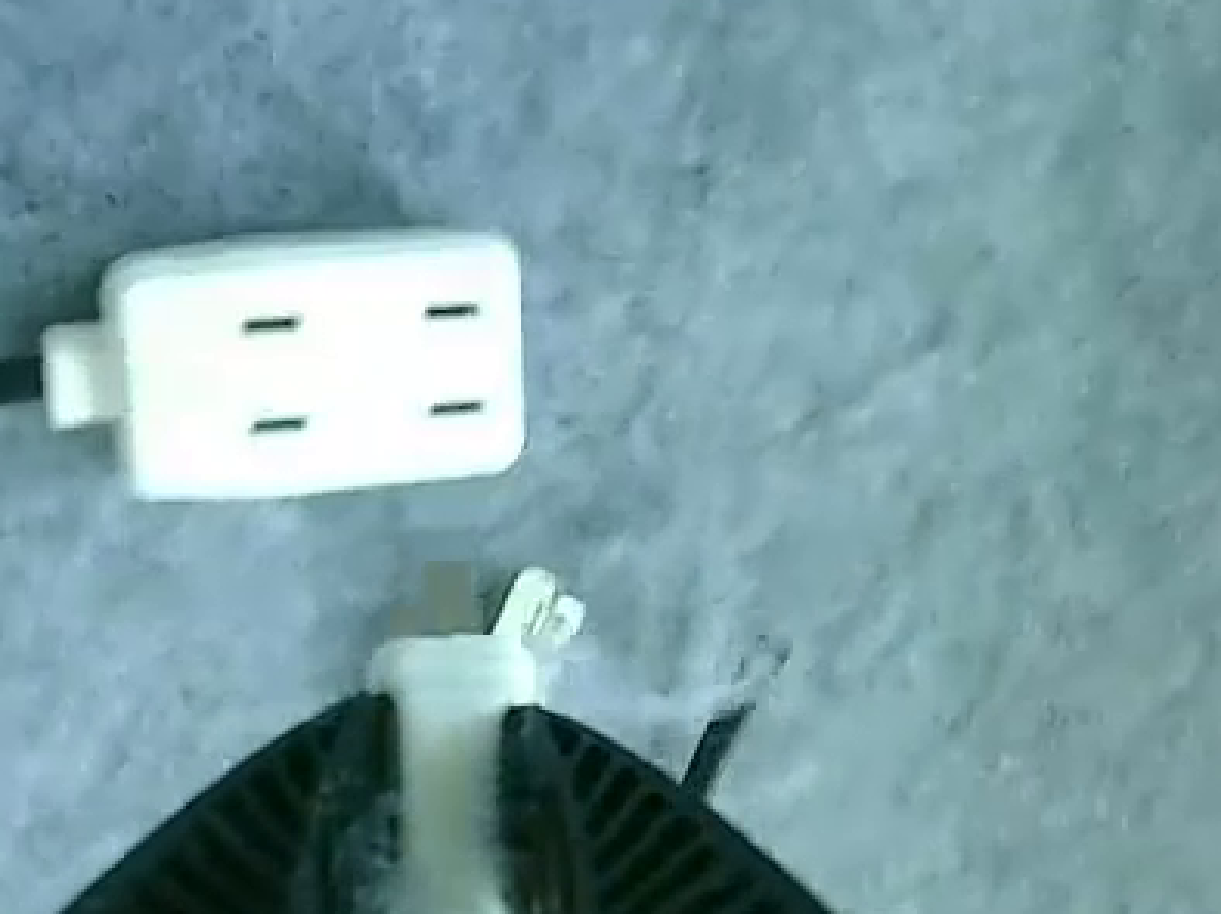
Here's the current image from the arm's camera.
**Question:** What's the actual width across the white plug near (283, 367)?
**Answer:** 0.031 metres.

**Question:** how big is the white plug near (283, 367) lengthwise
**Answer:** 0.057 metres.

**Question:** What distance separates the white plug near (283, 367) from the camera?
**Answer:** 0.166 metres.

